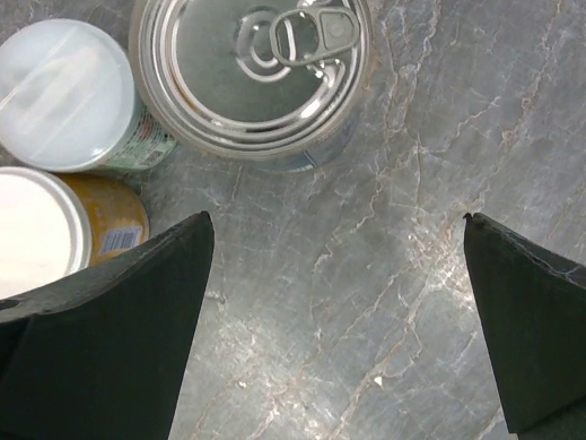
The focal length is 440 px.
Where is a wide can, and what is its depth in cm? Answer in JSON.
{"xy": [250, 36], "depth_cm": 15.5}
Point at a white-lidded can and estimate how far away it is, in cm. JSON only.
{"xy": [64, 109], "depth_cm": 19.3}
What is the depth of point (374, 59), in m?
0.263
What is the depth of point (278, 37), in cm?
15.5
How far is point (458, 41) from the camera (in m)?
0.264
